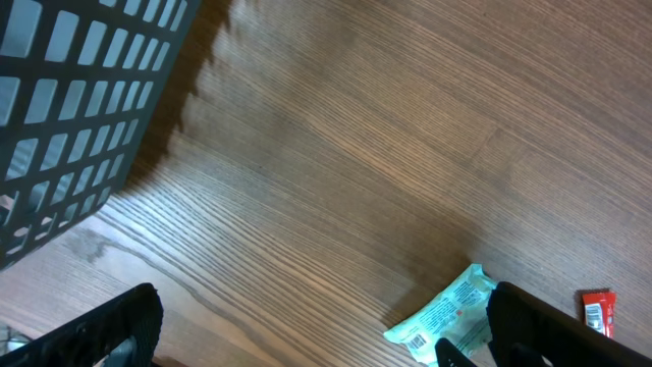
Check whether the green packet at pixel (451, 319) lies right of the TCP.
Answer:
Yes
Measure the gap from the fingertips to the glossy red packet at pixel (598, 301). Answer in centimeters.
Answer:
40.1
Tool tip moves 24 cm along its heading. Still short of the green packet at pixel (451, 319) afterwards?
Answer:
No
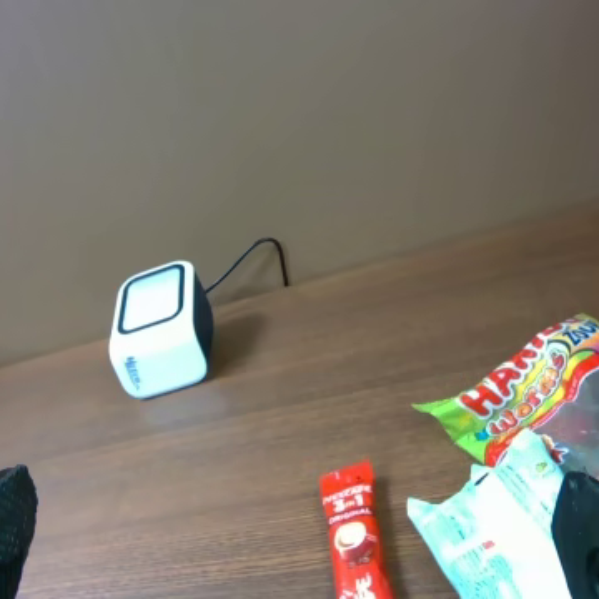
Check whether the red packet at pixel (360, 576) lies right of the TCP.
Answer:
Yes
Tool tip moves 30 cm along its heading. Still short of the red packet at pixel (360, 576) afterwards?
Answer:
No
